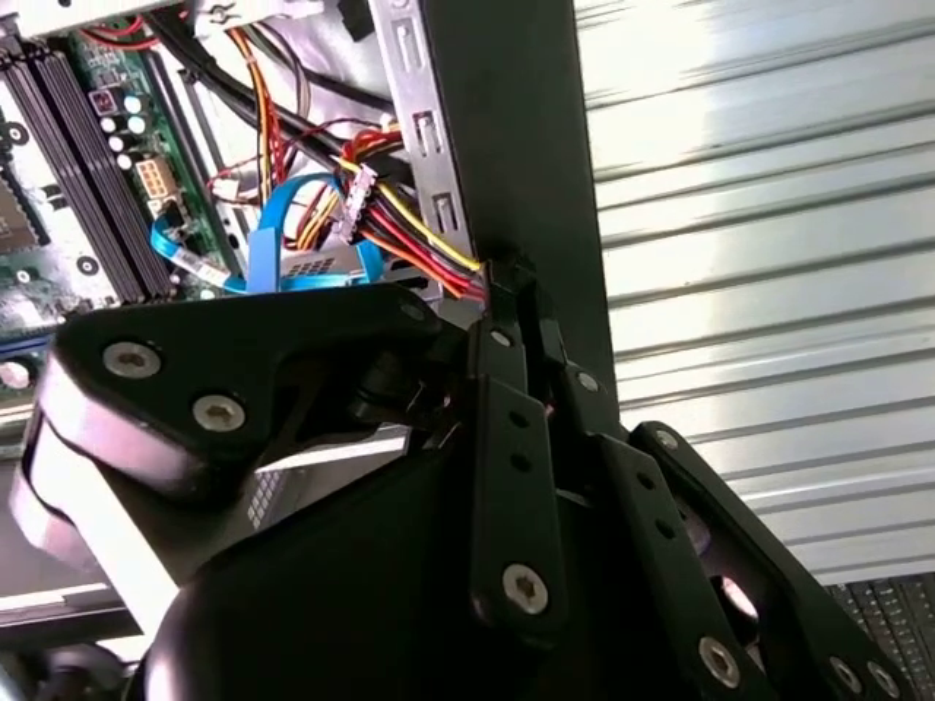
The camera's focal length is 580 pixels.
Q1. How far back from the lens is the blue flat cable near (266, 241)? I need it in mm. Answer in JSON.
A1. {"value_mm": 154}

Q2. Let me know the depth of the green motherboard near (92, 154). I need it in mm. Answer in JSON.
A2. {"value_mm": 299}

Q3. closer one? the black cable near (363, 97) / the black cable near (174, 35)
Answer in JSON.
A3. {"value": "black cable near (174, 35)"}

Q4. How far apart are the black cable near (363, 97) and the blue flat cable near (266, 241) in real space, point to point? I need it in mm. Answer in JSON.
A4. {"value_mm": 181}

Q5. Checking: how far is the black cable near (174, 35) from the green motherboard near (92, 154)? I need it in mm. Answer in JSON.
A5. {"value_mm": 104}

